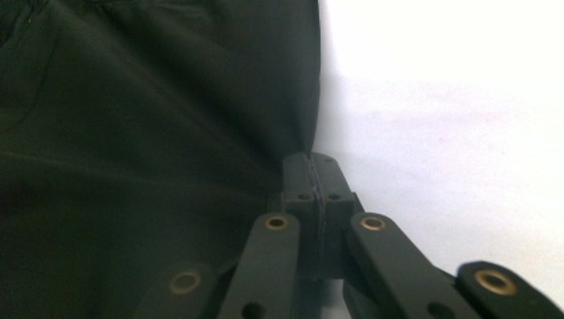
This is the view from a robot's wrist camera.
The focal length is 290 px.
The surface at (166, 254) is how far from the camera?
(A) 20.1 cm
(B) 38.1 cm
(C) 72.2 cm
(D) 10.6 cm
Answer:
D
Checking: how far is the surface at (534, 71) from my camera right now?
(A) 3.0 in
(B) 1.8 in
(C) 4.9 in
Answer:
C
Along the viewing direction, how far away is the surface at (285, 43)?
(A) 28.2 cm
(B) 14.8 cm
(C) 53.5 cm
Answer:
B
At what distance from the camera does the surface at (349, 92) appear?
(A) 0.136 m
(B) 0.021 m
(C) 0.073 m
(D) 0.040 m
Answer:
A
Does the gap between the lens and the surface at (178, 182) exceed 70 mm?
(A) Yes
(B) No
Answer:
A
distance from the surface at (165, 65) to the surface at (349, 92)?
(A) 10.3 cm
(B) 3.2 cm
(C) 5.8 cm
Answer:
A
